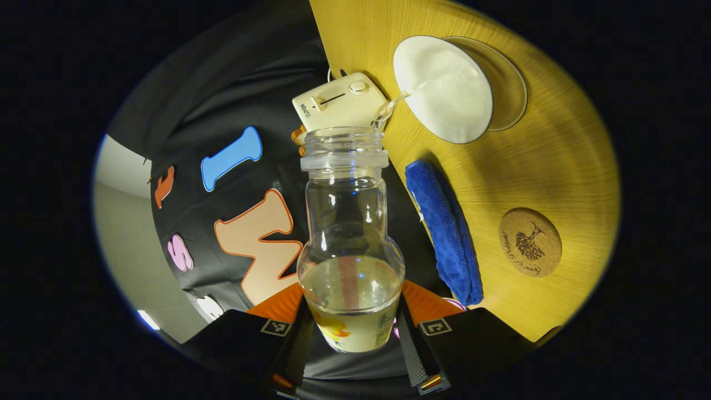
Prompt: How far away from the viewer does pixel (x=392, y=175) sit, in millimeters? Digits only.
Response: 483

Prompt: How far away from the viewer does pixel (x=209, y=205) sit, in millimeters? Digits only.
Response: 452

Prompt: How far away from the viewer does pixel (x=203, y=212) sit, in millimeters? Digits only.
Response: 454

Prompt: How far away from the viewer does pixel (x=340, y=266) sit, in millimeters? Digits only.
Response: 79

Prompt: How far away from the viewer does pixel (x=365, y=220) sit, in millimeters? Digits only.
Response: 81

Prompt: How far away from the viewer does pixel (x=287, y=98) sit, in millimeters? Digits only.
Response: 434

